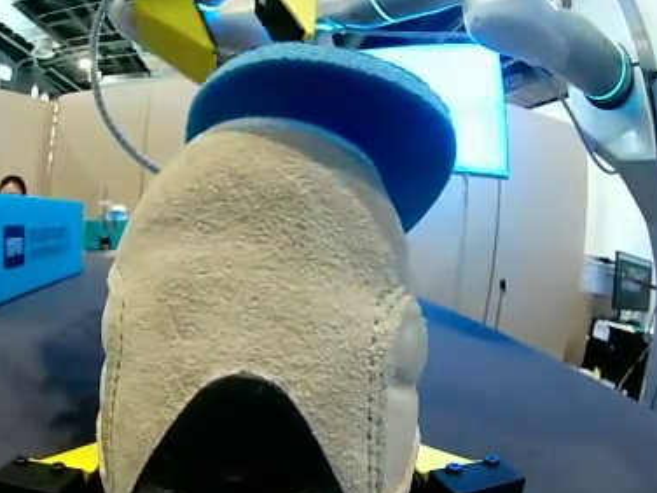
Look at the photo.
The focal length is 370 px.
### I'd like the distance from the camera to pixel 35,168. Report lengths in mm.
Somewhere near 2058 mm.

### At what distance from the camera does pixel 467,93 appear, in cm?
Roughly 153.9 cm.

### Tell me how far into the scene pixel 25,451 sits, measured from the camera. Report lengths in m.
Somewhere near 0.104 m.

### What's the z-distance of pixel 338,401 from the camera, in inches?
That's 2.2 in.

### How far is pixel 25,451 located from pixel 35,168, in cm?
I get 286.9 cm.

